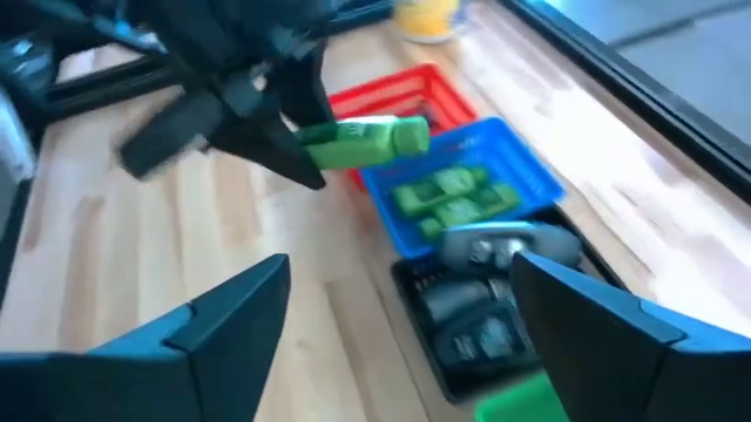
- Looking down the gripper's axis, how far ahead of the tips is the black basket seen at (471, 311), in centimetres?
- 14.6 centimetres
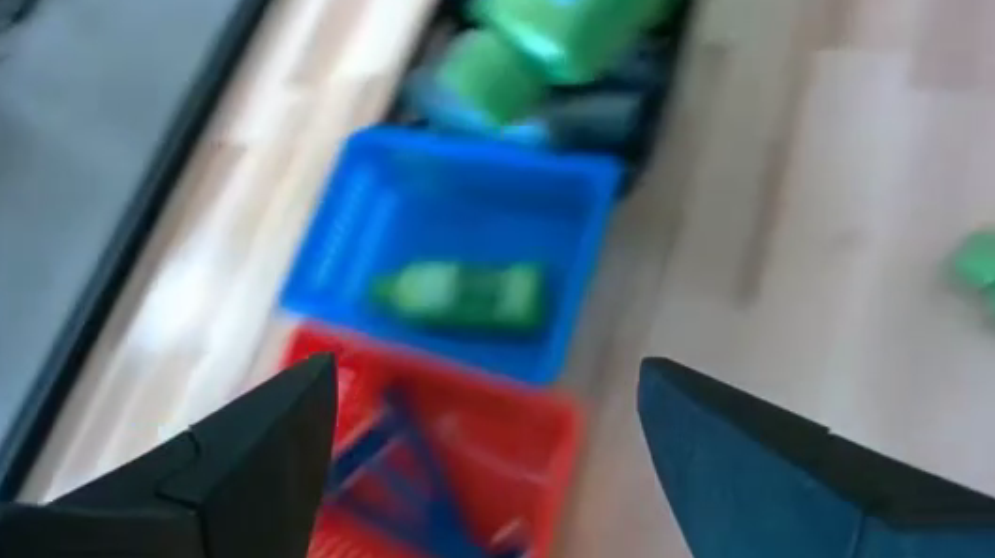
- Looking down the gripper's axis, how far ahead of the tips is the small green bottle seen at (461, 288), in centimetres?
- 20.3 centimetres
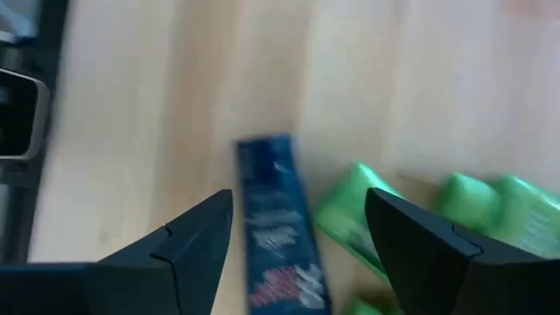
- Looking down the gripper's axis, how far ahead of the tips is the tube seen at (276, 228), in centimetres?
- 1.8 centimetres
